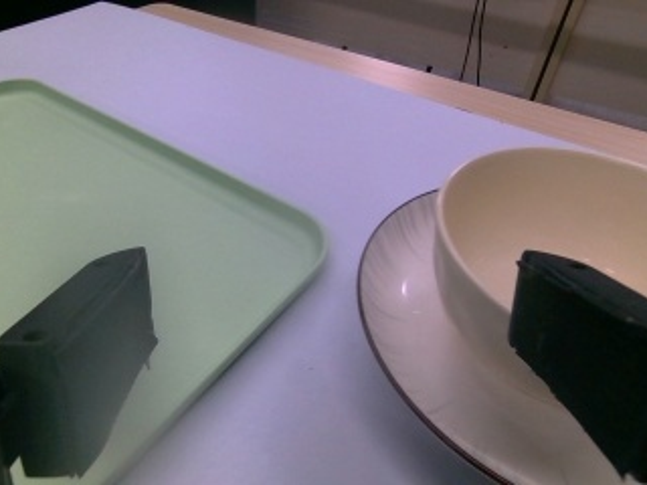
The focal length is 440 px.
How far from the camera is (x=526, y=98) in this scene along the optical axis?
146.1 centimetres

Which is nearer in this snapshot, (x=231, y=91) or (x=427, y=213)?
(x=427, y=213)

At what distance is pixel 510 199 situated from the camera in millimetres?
223

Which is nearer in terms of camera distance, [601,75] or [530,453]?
[530,453]

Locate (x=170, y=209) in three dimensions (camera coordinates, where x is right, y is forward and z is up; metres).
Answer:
(-0.100, 0.279, 0.022)

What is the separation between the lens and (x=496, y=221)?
223 mm

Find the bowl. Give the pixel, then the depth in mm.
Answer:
(571, 213), 226 mm

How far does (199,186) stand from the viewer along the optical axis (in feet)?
0.97

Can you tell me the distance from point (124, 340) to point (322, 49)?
542mm

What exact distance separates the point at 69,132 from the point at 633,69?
146.2cm

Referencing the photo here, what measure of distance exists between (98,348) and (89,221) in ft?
0.76

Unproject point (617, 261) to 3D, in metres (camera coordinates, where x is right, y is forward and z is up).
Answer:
(0.141, 0.221, -0.009)

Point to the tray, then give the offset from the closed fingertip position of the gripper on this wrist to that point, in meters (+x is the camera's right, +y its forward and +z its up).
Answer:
(13, 182), offset (-0.220, 0.180, 0.049)

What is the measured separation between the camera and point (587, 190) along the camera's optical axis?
219 millimetres

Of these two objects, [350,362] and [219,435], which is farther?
[350,362]

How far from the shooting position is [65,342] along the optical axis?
2.37 inches

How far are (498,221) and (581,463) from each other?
10.8cm

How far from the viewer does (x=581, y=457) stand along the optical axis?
6.58 inches

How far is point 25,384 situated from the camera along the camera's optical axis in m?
0.06
